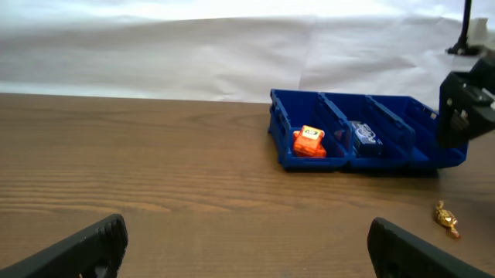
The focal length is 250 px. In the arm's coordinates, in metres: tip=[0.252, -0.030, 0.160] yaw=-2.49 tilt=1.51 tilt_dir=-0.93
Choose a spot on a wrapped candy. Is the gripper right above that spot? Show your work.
Wrapped candy: pixel (446, 218)
Spot straight below the gripper: below the picture
Offset right in the picture ~ 0.269 m
Offset up in the picture ~ 0.178 m
Picture right, in the arm's axes = (cos(yaw), sin(yaw)) = (cos(-2.49), sin(-2.49)) = (-0.795, -0.606)
Picture up, in the arm's axes = (-sin(yaw), cos(yaw)) = (0.606, -0.795)
Move = offset right * picture right + offset up * picture up = 0.269 * (-0.795, -0.606) + 0.178 * (0.606, -0.795) = (-0.106, -0.305) m
Goal = tip + move = (0.252, -0.030) + (-0.106, -0.305) = (0.146, -0.335) m
Length of the move = sqrt((-0.106)**2 + (-0.305)**2) = 0.323 m
Lined up (within 0.02 m)? 0.323 >= 0.02, so no
